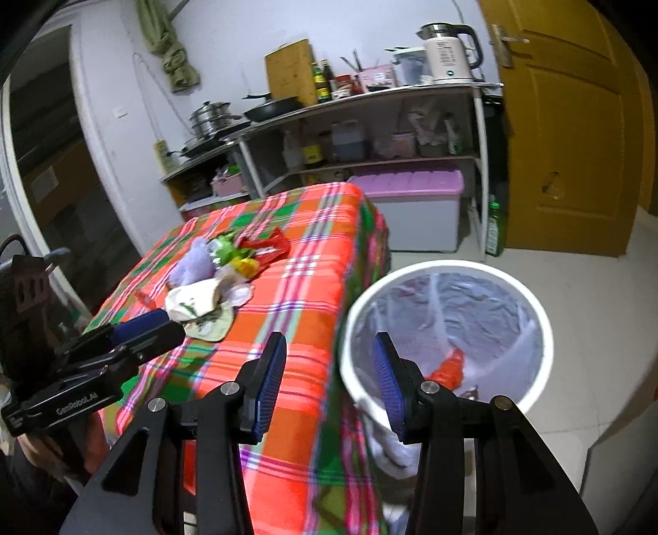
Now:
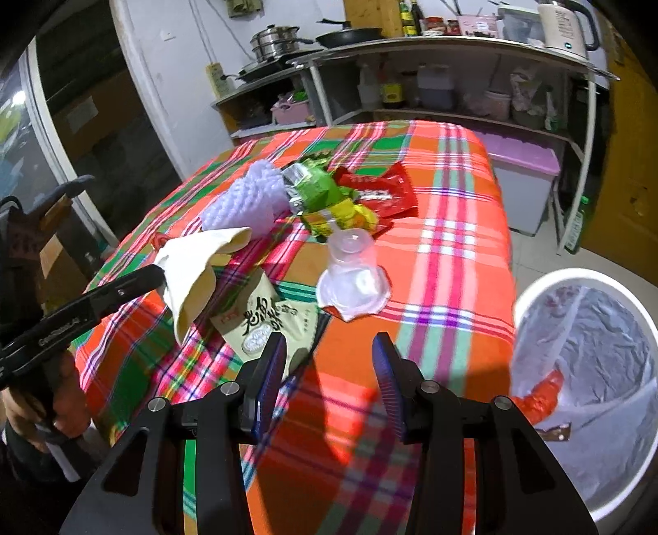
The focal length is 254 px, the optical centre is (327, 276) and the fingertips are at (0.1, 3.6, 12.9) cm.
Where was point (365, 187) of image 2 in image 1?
[258, 246]
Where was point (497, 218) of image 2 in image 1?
[339, 247]
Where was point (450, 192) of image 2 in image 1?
[312, 238]
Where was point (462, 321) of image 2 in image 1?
[297, 306]
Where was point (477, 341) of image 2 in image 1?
[304, 314]
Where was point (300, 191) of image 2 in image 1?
[217, 256]
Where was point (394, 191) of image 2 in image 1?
[276, 245]
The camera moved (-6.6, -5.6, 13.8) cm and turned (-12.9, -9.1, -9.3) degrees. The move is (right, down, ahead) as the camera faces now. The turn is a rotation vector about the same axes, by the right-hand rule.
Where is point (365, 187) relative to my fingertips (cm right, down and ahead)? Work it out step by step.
Match in image 1: (258, 246)
Lens distortion: too large to triangulate
Estimated depth ≈ 22.9 cm
Right of the camera ≈ 3.6 cm
Down from the camera ≈ -8.5 cm
Offset = (right, down, depth) - fingertips = (3.6, -8.5, 22.9) - (0.1, 3.6, 12.9) = (3.5, -12.1, 10.0) cm
Between the fingers? no
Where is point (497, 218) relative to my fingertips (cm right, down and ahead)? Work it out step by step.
Match in image 1: (339, 247)
Lens distortion: too large to triangulate
Estimated depth ≈ 17.9 cm
Right of the camera ≈ 14.7 cm
Down from the camera ≈ -5.0 cm
Offset = (right, down, depth) - fingertips = (14.7, -5.0, 17.9) - (0.1, 3.6, 12.9) = (14.6, -8.6, 5.0) cm
Between the fingers? no
